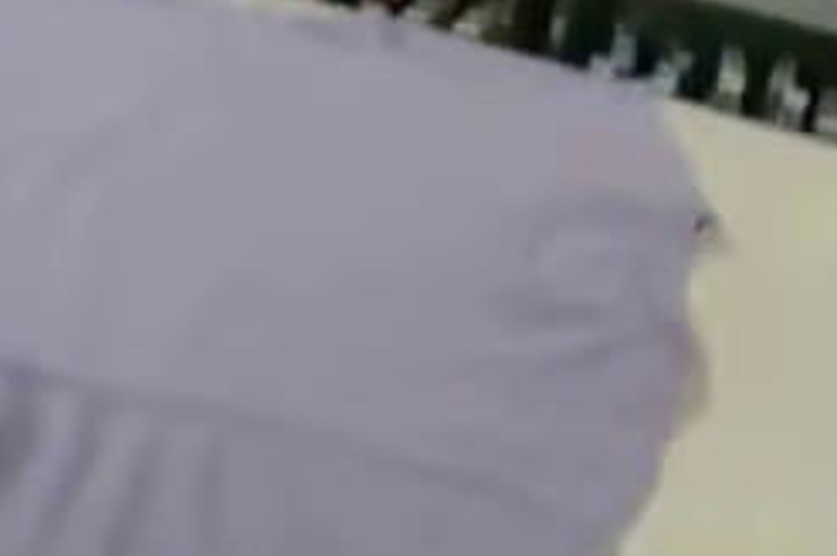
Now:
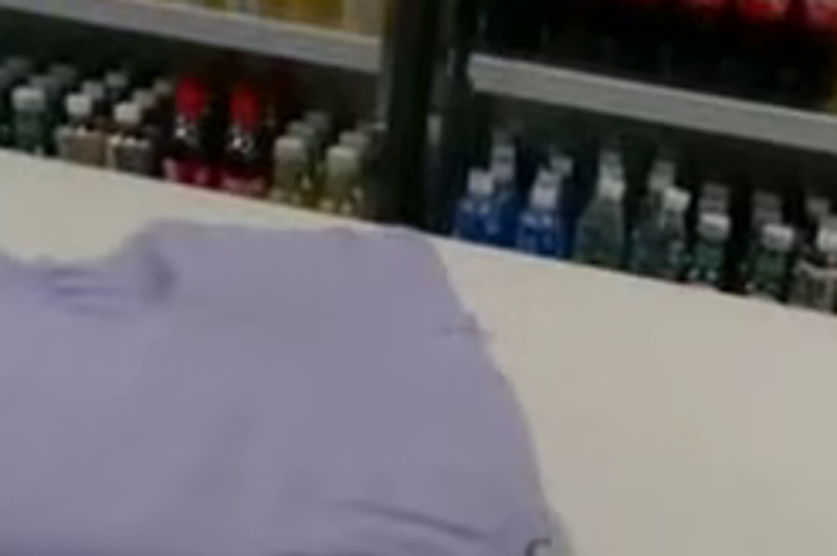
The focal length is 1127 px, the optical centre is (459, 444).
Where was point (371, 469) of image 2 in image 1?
[539, 254]
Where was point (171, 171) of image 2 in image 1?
hidden
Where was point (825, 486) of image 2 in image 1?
out of view
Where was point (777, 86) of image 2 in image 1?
out of view
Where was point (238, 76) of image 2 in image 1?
out of view
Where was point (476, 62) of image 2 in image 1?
out of view
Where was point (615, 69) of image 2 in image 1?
out of view
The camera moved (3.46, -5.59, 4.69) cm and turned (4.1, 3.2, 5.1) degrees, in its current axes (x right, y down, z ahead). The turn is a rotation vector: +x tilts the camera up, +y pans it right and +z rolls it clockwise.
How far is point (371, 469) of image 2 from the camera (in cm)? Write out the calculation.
In image 1: (539, 254)
Lens distortion: small
Without the rotation = (539, 254) rotated by (-4.1, -3.2, -5.1) degrees = (462, 333)
Parallax in y = 333 - 469 = -136 px
Pixels from centre = 333 - 444 = -111 px
Depth = (focal length × move down - pixels from centre × move ahead) / parallax = (1127 × (-5.59) - (-111) × 4.69) / (-136) = (-6299.93 - (-520.59)) / (-136) = -5779.34 / (-136) = 42.5 cm
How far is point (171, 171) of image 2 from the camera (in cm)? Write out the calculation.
In image 1: hidden, so can't triangulate
Estimated depth ≈ 146.7 cm
